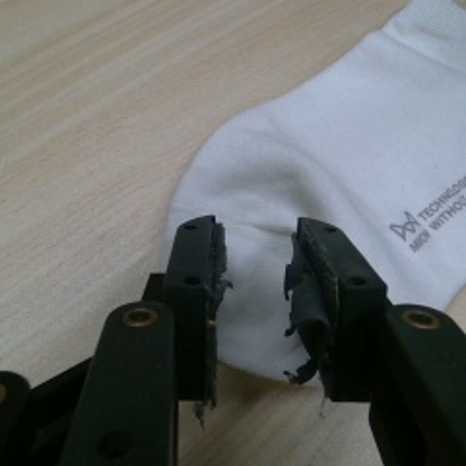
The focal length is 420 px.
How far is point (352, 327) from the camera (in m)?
0.07
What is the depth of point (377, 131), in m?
0.14
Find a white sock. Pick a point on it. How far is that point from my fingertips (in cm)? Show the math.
Where the fingertips would meet: pixel (257, 261), depth ≈ 11.4 cm
White sock: pixel (414, 150), depth ≈ 14.4 cm
Forward = object depth - fingertip depth = 14.4 - 11.4 = 3.0 cm
Right of the fingertips ≈ 5.6 cm
Down from the fingertips ≈ -3.6 cm
Total distance = √(forward² + right² + down²) = √(3.0² + 5.6² + (-3.6)²) = 7.3 cm
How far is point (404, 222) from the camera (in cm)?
13.1
